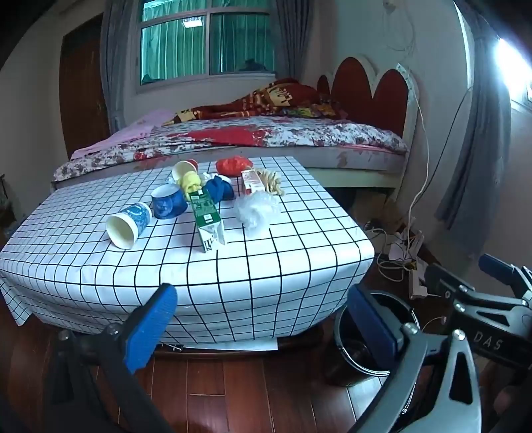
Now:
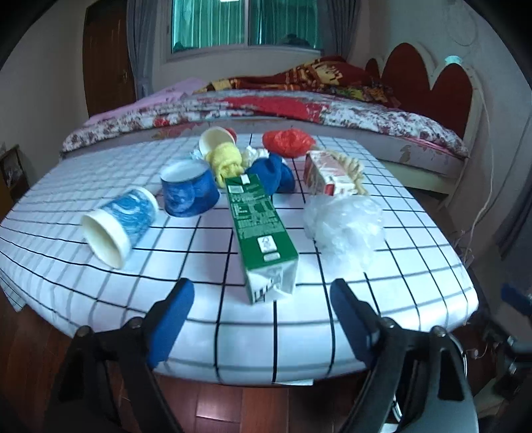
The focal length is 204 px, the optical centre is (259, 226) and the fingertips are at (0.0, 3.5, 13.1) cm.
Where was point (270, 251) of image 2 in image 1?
[208, 219]
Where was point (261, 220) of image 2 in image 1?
[206, 209]
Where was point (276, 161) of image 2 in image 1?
[217, 179]
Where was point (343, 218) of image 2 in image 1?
[249, 204]
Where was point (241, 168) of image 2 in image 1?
[200, 186]
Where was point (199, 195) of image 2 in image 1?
[175, 205]
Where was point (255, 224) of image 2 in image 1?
[203, 211]
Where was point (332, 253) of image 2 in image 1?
[248, 225]
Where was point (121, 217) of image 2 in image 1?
[133, 217]
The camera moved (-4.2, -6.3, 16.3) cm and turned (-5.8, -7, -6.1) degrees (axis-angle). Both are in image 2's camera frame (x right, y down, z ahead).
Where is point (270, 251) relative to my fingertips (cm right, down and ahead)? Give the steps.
Match in image 1: (208, 219)
Lens distortion: small
Corrected for the turn = (208, 219) rotated by (5.8, 7, 6.1) degrees = (236, 195)
Shift in y = 195 - 251 = -56 px
Pixels from centre = 195 - 226 = -31 px
Depth = (focal length · move down - pixels from centre · move ahead) / shift = (204 · (-6.3) - (-31) · 16.3) / (-56) = (-1285.2 - (-505.3)) / (-56) = -779.9 / (-56) = 13.9 cm
Right of the camera = (x - centre x) · depth / focal length = (270 - 259) · 13.9 / 204 = 0.7 cm
Down from the camera = (y - centre y) · depth / focal length = (251 - 226) · 13.9 / 204 = 1.7 cm
From the fingertips = (right, down, depth) - fingertips = (0.7, 1.7, 13.9) - (0.0, 3.5, 13.1) = (0.7, -1.8, 0.8) cm
Between the fingers? maybe
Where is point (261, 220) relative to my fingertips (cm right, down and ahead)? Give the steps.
Match in image 1: (206, 209)
Lens distortion: small
Corrected for the turn = (206, 209) rotated by (5.8, 7, 6.1) degrees = (234, 184)
Shift in y = 184 - 220 = -36 px
Pixels from centre = 184 - 226 = -42 px
Depth = (focal length · move down - pixels from centre · move ahead) / shift = (204 · (-6.3) - (-42) · 16.3) / (-36) = (-1285.2 - (-684.6)) / (-36) = -600.6 / (-36) = 16.7 cm
Right of the camera = (x - centre x) · depth / focal length = (261 - 259) · 16.7 / 204 = 0.2 cm
Down from the camera = (y - centre y) · depth / focal length = (220 - 226) · 16.7 / 204 = -0.5 cm
From the fingertips = (right, down, depth) - fingertips = (0.2, -0.5, 16.7) - (0.0, 3.5, 13.1) = (0.2, -4.0, 3.6) cm
Between the fingers? no
